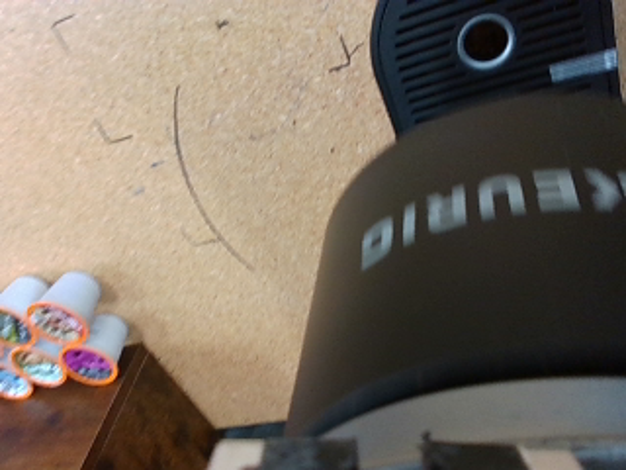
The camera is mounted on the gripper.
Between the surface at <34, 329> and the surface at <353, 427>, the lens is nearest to the surface at <353, 427>.
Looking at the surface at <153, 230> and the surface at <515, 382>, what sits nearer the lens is the surface at <515, 382>.
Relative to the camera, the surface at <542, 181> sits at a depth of 12.0 cm.
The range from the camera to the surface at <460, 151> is 13.6 cm.
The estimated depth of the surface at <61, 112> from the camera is 40.9 cm.
